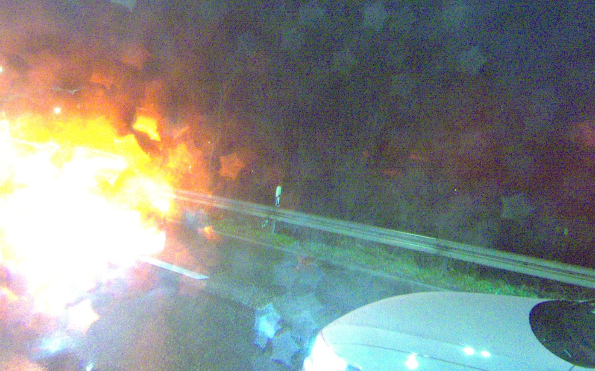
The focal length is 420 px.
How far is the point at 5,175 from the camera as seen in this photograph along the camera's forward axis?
4.66 meters

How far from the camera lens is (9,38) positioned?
37.0 meters

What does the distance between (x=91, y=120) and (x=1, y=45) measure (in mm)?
26800

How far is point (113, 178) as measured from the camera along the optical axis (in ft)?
16.1

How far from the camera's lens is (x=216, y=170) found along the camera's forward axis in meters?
16.7

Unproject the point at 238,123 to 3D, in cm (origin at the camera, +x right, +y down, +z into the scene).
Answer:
(-247, -253, 1780)

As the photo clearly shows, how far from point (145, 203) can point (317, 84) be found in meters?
9.13

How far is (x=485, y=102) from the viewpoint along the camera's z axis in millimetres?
14006

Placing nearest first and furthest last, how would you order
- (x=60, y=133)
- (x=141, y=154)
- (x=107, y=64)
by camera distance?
1. (x=141, y=154)
2. (x=60, y=133)
3. (x=107, y=64)

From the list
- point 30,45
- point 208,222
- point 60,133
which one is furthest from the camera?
point 30,45

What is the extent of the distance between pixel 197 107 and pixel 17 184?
41.1ft

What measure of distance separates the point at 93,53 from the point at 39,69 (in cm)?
613

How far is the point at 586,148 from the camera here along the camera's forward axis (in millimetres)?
13371

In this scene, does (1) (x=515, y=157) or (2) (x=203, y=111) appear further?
(1) (x=515, y=157)

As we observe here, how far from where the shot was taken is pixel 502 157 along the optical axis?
87.6ft

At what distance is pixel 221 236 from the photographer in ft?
33.0

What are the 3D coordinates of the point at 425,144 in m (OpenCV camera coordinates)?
(3.78, -1.17, 12.47)

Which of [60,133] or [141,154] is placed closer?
[141,154]

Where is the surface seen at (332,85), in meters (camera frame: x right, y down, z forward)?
(1.09, -2.99, 13.06)

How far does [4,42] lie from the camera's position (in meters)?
39.9

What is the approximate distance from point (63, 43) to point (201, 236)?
1261 inches

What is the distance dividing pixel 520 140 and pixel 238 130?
665 inches

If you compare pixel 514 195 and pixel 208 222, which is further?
pixel 514 195
